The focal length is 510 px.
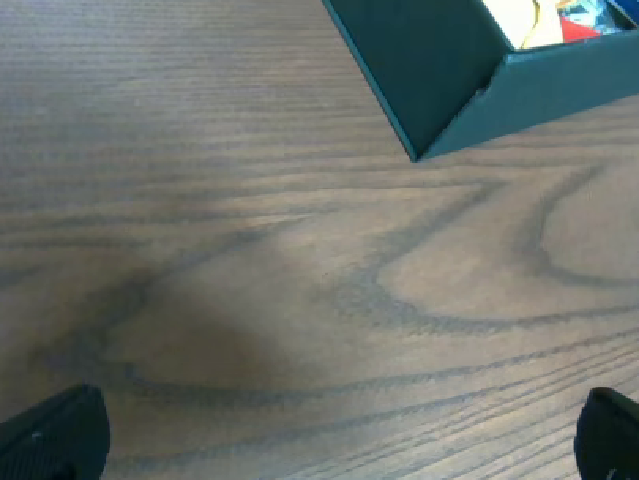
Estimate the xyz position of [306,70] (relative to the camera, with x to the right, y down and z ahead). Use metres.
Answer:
(-0.006, -0.086, 0.258)

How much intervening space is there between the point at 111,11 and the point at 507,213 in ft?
0.71

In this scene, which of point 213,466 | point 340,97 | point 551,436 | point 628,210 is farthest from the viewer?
point 628,210

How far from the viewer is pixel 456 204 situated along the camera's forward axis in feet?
0.83

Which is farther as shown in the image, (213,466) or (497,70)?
(497,70)

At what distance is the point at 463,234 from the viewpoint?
248 mm

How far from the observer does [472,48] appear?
208 mm

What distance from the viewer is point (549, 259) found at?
25.9 centimetres

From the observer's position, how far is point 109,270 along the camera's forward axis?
19.4 cm

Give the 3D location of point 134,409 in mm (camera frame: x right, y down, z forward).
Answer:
(-63, 58, 179)

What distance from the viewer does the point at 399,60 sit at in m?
0.25

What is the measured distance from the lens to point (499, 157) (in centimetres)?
27.5

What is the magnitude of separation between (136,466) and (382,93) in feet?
0.66

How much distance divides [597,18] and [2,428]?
0.35 m

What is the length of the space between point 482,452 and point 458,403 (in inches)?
0.84

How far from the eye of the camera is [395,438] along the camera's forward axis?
0.20 metres

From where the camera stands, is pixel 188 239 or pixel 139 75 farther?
pixel 139 75

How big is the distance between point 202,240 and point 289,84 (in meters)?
0.09

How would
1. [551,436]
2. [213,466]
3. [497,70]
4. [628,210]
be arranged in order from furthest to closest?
1. [628,210]
2. [551,436]
3. [497,70]
4. [213,466]

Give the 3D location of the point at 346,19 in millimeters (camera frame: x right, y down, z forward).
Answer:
(15, -118, 272)

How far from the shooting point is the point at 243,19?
25.9 cm

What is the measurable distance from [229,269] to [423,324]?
8.7cm
